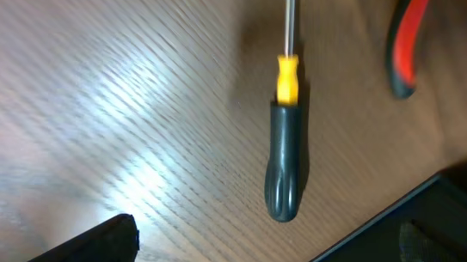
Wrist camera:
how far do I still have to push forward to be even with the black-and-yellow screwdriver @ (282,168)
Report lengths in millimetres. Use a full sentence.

Along the gripper's pointing direction, the black-and-yellow screwdriver @ (282,168) lies ahead of the fingertips by 62 millimetres.

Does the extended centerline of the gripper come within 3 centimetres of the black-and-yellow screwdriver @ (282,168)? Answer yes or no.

yes

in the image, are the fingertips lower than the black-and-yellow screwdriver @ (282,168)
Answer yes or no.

Yes.

